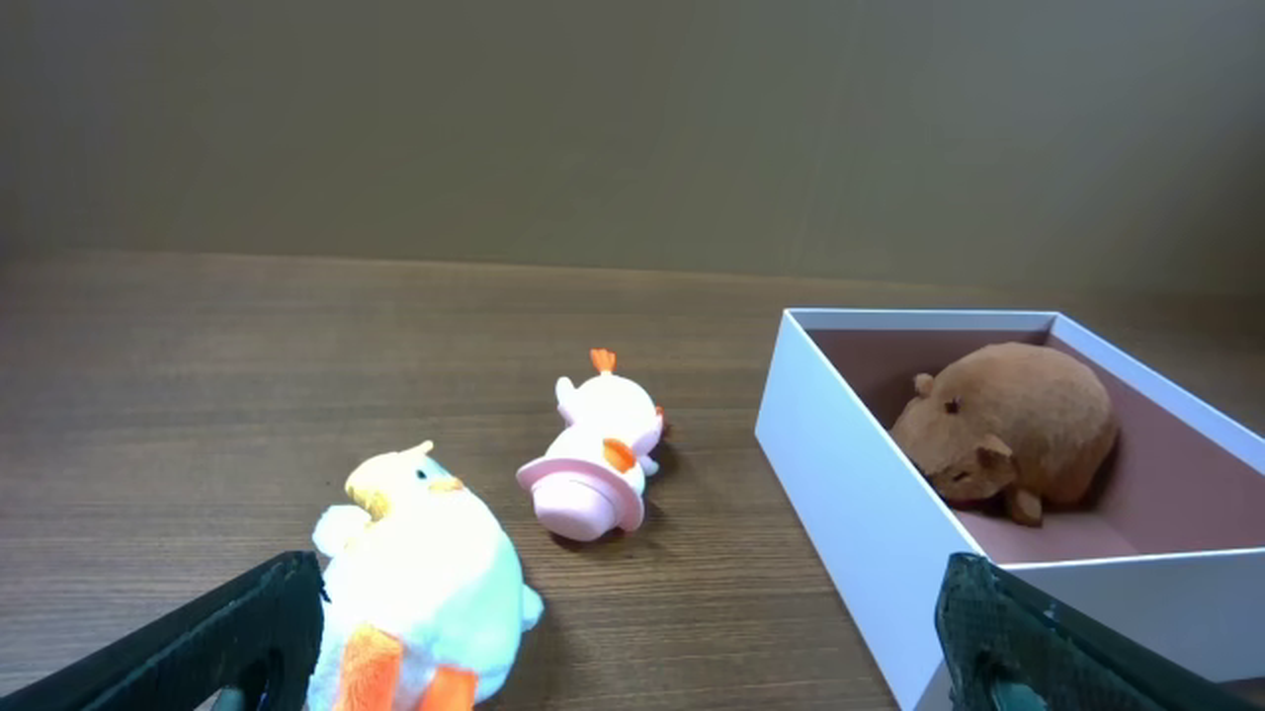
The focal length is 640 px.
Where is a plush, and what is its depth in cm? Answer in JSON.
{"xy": [1009, 419], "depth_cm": 32.6}
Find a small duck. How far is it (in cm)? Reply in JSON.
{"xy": [593, 461], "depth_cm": 29.8}
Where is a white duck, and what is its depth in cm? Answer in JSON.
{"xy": [425, 573], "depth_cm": 21.6}
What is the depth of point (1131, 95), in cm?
59.7
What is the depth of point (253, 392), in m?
0.405
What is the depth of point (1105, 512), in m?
0.371
